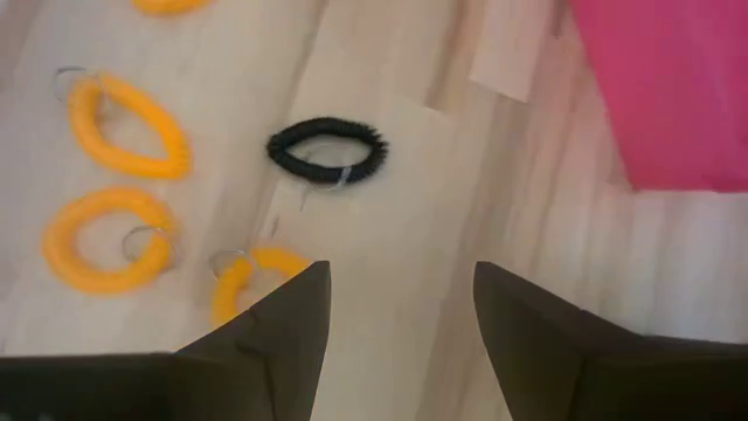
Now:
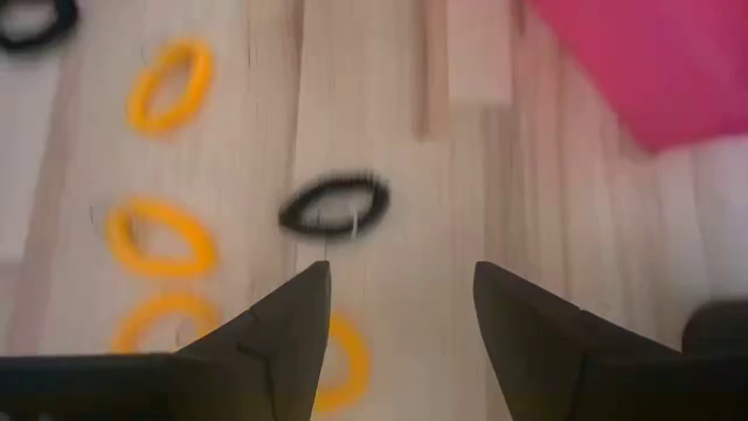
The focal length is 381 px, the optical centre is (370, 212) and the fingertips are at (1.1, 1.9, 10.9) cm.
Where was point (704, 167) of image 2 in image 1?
[674, 215]
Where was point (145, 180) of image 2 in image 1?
[127, 61]
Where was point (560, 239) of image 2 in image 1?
[535, 240]
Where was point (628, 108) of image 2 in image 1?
[630, 138]
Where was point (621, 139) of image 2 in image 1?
[614, 165]
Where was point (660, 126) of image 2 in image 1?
[654, 164]
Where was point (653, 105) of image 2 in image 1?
[655, 141]
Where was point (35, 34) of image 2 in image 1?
out of view
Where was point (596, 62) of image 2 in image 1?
[616, 84]
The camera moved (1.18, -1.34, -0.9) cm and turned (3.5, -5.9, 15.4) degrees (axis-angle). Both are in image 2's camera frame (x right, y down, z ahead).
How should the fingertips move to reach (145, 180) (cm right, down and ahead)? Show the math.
Match in image 1: (127, 61)
Lens distortion: small
With the camera's turn undone = (127, 61) rotated by (-3.5, 5.9, -15.4) degrees = (157, 154)
Disparity in y = 154 - 180 = -26 px
Pixels from centre = 154 - 212 = -58 px
Depth = (focal length * move down - pixels from centre * move ahead) / disparity = (381 * (-1.34) - (-58) * (-0.9)) / (-26) = (-510.54 - 52.2) / (-26) = -562.74 / (-26) = 21.6 cm
Right of the camera = (x - centre x) * depth / focal length = (145 - 370) * 21.6 / 381 = -12.8 cm
Down from the camera = (y - centre y) * depth / focal length = (180 - 212) * 21.6 / 381 = -1.8 cm
Offset = (right, down, depth) - fingertips = (-12.8, -1.8, 21.6) - (1.1, 1.9, 10.9) = (-13.9, -3.7, 10.7) cm
Would the fingertips close on that exact spot? no
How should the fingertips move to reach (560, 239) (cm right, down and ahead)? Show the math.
Match in image 1: (535, 240)
Lens distortion: small
With the camera's turn undone = (535, 240) rotated by (-3.5, 5.9, -15.4) degrees = (589, 212)
Disparity in x = 589 - 560 = 29 px
Pixels from centre = 589 - 370 = 219 px
Depth = (focal length * move right - pixels from centre * move ahead) / disparity = (381 * 1.18 - 219 * (-0.9)) / 29 = (449.58 - (-197.1)) / 29 = 646.68 / 29 = 22.3 cm
Right of the camera = (x - centre x) * depth / focal length = (560 - 370) * 22.3 / 381 = 11.1 cm
Down from the camera = (y - centre y) * depth / focal length = (239 - 212) * 22.3 / 381 = 1.6 cm
Offset = (right, down, depth) - fingertips = (11.1, 1.6, 22.3) - (1.1, 1.9, 10.9) = (10.0, -0.3, 11.4) cm
Would the fingertips close on that exact spot? no
